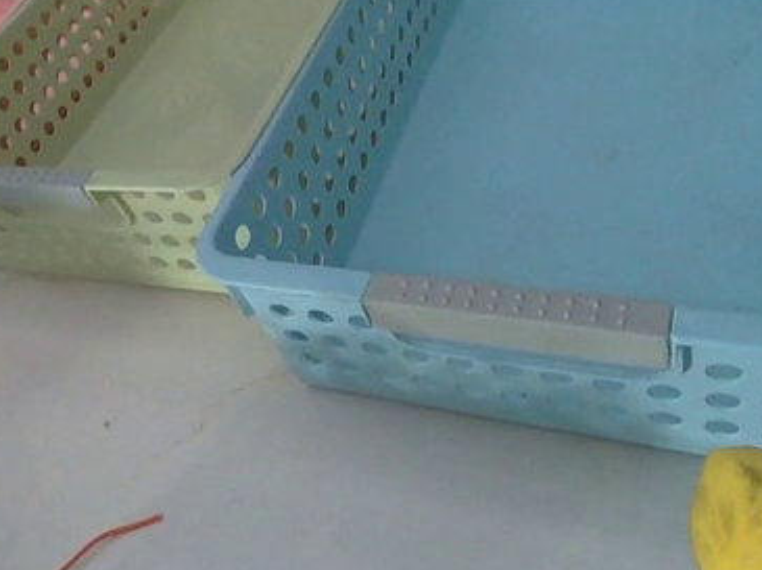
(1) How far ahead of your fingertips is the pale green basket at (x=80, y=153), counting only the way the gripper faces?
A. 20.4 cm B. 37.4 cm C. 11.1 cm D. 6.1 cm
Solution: B.
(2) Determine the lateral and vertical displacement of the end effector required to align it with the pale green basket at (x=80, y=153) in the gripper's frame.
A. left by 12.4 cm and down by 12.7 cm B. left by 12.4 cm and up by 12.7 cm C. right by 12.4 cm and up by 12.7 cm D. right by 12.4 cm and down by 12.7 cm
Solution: A.
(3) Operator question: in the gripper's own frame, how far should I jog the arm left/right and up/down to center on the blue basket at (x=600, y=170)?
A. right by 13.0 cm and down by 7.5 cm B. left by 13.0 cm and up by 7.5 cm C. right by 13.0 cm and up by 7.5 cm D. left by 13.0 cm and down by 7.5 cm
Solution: A.
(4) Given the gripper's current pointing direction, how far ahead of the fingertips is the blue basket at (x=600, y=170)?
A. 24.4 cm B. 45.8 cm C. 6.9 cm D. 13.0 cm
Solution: A.
